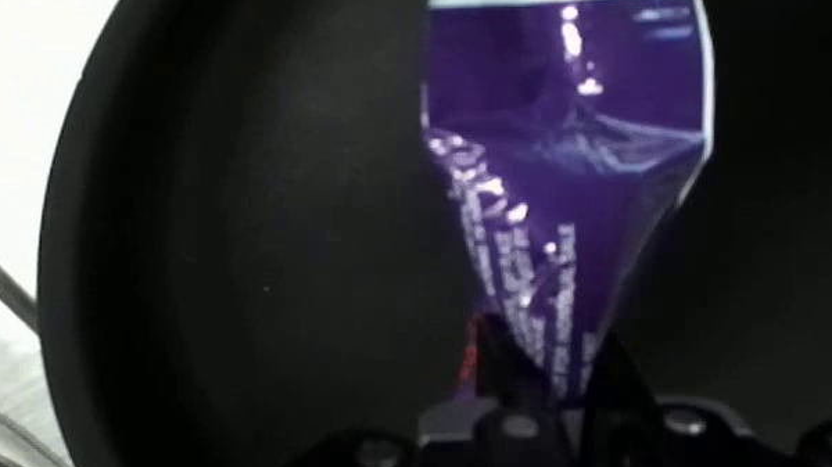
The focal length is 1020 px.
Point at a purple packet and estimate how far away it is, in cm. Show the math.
Location: (565, 89)
Edge pixels: (451, 194), (693, 181)
Size in the image = sqrt((693 - 451)^2 + (194 - 181)^2) = 242 px
Actual size: about 3.4 cm
Depth = focal length * actual size / size in the image = 1020 * 3.4 / 242 = 14.3 cm
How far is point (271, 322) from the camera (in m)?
0.262
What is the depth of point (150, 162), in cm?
22.9
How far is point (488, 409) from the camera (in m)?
0.136
